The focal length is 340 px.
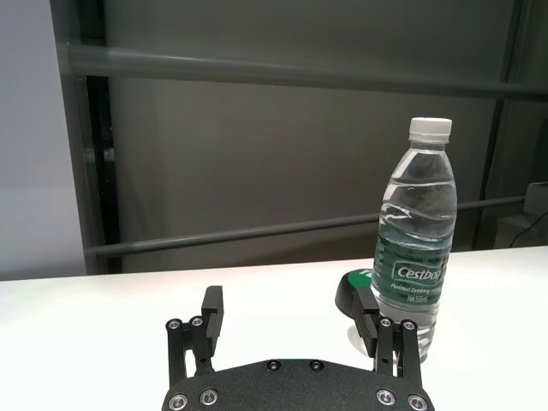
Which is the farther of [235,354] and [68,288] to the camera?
[68,288]

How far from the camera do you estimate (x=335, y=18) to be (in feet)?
2.930

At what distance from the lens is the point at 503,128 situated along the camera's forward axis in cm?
123.1

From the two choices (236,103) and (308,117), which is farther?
(308,117)

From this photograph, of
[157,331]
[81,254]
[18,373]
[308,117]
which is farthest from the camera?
[308,117]

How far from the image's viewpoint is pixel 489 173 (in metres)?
1.283

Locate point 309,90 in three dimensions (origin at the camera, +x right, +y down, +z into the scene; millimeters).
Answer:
(105, -314, 918)

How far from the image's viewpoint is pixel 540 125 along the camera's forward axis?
1299 mm

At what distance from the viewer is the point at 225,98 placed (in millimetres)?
844

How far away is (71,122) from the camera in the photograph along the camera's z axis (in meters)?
0.478

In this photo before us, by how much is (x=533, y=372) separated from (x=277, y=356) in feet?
0.794

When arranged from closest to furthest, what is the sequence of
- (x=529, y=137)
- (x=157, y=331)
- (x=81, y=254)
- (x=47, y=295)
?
(x=157, y=331)
(x=47, y=295)
(x=81, y=254)
(x=529, y=137)

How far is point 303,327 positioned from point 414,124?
23.7cm

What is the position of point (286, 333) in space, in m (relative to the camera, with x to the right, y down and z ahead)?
(0.016, 0.138, 0.359)

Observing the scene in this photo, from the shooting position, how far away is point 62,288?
427 millimetres

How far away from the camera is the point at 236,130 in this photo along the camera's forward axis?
87.7 centimetres

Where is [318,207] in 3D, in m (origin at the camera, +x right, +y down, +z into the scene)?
(0.144, 0.008, 1.035)

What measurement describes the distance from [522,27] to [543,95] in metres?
0.280

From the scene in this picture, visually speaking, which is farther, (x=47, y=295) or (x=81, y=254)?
(x=81, y=254)

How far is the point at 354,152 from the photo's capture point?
1.028 m

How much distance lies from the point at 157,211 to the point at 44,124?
1.510ft

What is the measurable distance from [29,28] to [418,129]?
1.454 feet

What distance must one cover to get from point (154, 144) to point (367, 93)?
62.1cm
